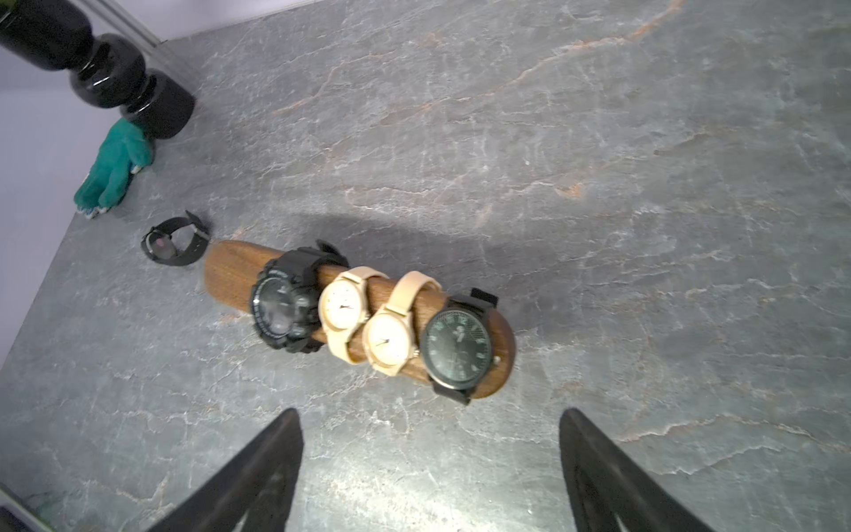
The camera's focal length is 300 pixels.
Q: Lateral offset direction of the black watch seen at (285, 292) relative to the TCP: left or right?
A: left
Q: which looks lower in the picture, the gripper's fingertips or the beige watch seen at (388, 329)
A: the gripper's fingertips
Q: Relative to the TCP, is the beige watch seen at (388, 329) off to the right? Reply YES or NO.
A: NO
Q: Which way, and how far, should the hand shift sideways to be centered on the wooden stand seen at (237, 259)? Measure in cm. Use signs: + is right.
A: -15.3
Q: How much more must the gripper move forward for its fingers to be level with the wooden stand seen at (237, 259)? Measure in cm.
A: 14.8
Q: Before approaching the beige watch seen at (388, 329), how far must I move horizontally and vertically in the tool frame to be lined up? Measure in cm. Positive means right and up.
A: [-2.4, -2.5]
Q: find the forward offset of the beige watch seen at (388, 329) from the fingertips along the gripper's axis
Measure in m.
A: 0.076
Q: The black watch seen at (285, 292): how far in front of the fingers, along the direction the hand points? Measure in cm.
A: 10.1
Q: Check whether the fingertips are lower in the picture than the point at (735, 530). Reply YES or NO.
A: NO
